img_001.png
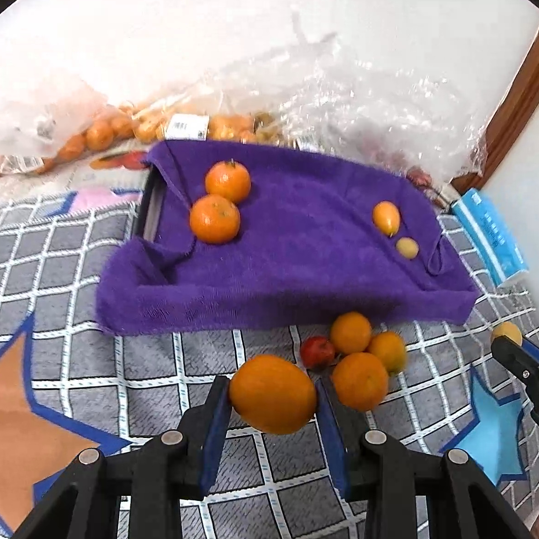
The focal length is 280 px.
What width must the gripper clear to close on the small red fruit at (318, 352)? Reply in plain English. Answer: I'd say 0.024 metres.
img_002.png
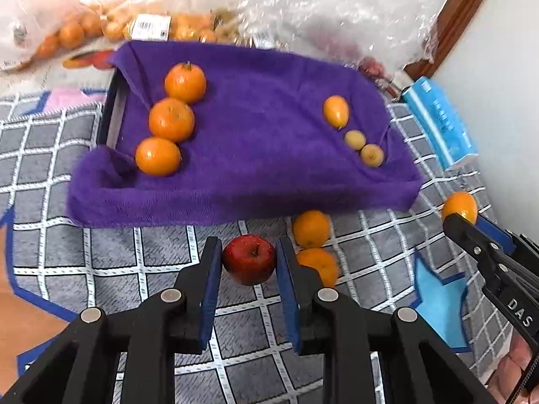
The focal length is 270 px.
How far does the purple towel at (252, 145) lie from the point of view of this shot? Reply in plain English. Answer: Its depth is about 0.258 metres.
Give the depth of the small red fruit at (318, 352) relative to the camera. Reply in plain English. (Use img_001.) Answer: About 0.188 metres.
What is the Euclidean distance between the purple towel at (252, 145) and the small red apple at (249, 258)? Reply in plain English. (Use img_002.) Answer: Around 0.164 metres, point to point.
